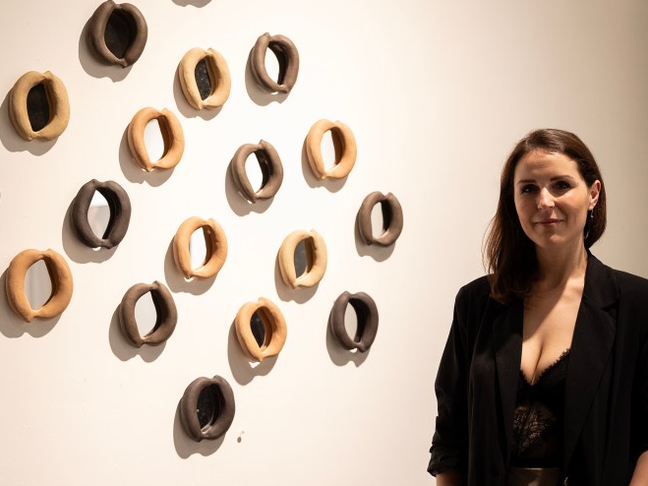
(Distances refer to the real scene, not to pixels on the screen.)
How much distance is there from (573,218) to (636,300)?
19 cm

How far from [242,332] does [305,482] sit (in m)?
0.40

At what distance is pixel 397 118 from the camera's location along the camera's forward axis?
7.45 feet

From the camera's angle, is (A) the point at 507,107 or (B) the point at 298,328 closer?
(B) the point at 298,328

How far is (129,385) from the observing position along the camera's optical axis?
179 cm

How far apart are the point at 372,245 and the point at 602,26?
3.89ft

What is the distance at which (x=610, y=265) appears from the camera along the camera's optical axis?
2812 mm

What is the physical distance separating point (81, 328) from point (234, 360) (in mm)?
355

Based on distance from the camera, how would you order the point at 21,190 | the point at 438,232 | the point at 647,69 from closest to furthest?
the point at 21,190 → the point at 438,232 → the point at 647,69

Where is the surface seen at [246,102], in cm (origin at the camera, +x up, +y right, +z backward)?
(30, -17, -199)

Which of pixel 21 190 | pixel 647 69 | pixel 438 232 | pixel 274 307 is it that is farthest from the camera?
pixel 647 69

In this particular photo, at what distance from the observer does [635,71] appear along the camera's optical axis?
2906 mm

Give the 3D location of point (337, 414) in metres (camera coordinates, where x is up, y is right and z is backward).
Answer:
(-0.40, 0.03, -2.12)

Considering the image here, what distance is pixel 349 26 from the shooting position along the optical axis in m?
2.18

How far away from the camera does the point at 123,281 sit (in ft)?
5.88

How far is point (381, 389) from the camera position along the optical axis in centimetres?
222

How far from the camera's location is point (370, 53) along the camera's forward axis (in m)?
2.22

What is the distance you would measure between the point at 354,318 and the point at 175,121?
0.66m

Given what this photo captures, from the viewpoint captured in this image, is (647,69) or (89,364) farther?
(647,69)

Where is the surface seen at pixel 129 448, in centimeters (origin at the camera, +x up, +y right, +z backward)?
(-40, -38, -178)

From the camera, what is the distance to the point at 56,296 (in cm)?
169

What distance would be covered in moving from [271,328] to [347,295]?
0.22 metres

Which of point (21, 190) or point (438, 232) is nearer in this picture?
point (21, 190)
